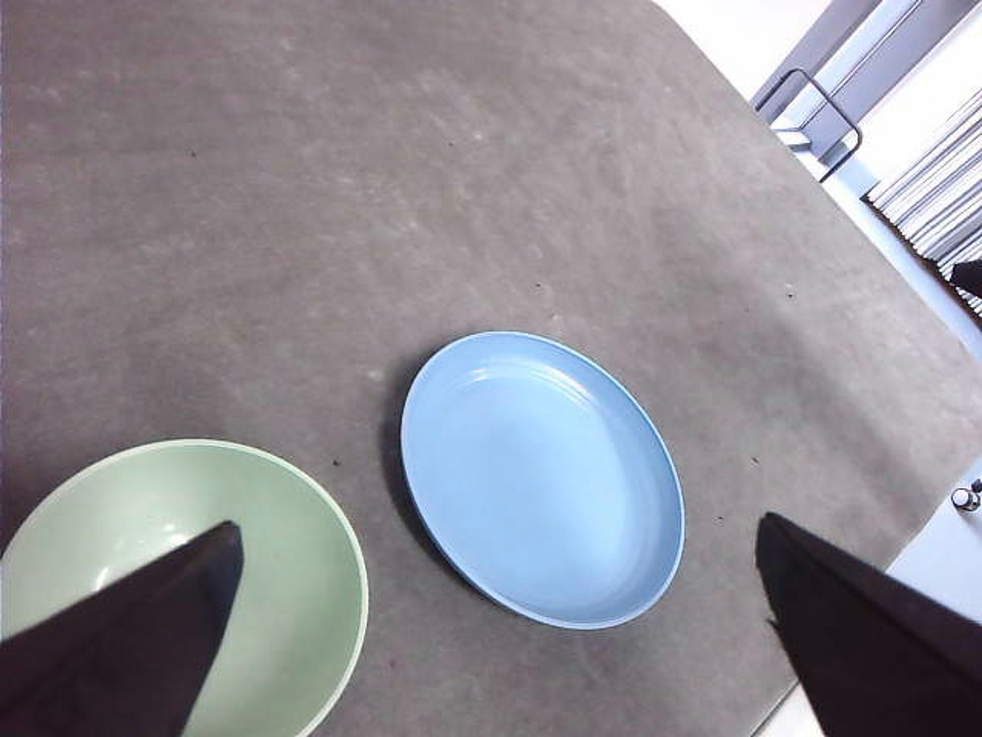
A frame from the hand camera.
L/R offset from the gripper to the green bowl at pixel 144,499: left by 6 in
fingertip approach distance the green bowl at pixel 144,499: 7 in
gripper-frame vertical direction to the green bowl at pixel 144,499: down
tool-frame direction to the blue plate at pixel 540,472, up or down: down
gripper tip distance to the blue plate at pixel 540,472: 13 in
